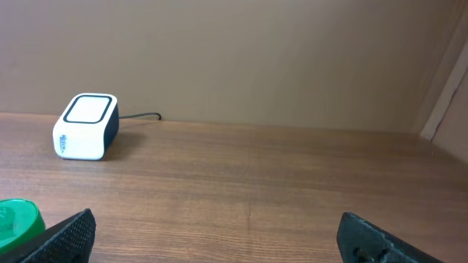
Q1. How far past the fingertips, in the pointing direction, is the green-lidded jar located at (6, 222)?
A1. Approximately 89 mm.

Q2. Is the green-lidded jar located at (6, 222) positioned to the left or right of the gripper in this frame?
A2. Left.

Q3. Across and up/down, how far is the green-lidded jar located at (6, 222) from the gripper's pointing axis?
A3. 180 mm to the left / 89 mm down.

